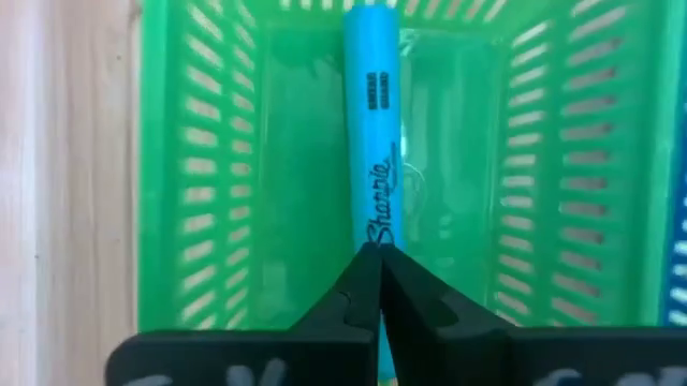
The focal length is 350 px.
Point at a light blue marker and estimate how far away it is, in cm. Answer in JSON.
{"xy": [370, 21], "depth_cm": 9.7}
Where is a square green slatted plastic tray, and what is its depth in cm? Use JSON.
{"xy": [540, 78], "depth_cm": 12.1}
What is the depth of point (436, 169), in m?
0.129
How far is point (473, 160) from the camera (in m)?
0.129
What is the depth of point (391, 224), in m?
0.105
